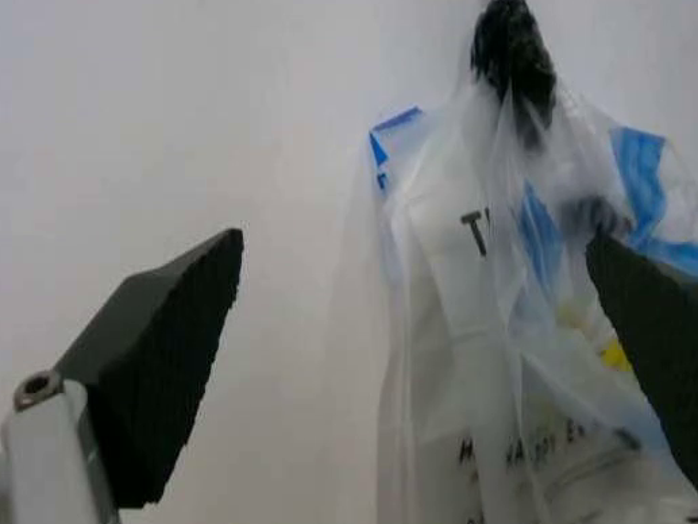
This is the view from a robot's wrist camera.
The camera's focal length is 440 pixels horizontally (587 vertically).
> Find the depth of the spot at pixel (267, 458).
43.0 centimetres
> Find the depth of the spot at pixel (430, 390).
36.8 centimetres
> Find the depth of the spot at pixel (24, 349).
38.4 centimetres
> Find the depth of the spot at pixel (93, 261).
38.8 centimetres
